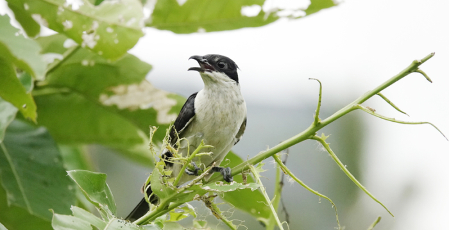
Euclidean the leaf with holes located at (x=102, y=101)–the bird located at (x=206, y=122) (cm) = 12
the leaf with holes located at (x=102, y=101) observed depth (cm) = 67
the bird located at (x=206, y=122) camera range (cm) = 74
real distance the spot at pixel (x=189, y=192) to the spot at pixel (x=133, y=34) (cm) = 19
